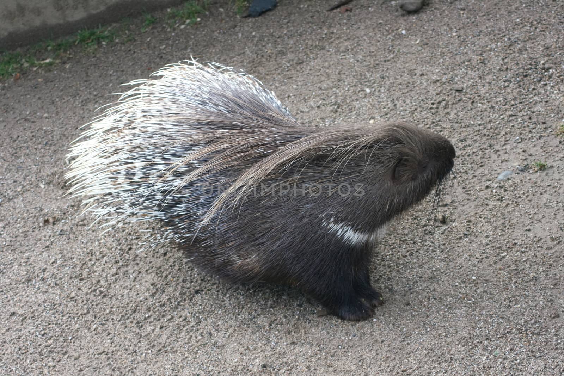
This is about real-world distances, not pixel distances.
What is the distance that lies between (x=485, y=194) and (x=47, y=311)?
109 inches

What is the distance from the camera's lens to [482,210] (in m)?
3.16

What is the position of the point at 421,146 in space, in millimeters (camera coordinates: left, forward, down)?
(-681, 2502, -205)

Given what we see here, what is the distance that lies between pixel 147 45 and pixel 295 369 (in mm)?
3554

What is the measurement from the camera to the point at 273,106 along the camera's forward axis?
9.58 feet

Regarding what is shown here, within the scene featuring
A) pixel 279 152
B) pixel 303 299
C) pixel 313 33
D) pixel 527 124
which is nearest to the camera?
pixel 279 152

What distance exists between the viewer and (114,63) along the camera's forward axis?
15.7ft

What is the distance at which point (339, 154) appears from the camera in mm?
2420

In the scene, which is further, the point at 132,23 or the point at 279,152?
the point at 132,23

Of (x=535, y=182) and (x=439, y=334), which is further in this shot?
(x=535, y=182)

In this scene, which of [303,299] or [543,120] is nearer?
[303,299]

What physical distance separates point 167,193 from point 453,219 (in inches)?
68.7

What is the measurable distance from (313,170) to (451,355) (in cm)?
114

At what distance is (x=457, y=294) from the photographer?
9.11 feet

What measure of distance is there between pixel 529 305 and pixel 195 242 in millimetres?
1770

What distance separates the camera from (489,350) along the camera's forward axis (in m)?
2.51

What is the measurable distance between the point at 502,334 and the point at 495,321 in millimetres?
73

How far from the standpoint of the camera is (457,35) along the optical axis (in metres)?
4.36

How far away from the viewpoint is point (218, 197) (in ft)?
8.16

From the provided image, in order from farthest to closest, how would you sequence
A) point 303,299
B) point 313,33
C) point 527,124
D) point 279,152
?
point 313,33
point 527,124
point 303,299
point 279,152

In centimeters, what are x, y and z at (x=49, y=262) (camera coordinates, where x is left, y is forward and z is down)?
(147, 323, 47)

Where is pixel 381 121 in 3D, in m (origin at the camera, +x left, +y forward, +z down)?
(-0.74, 3.79, -0.50)

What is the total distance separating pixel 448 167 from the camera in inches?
104
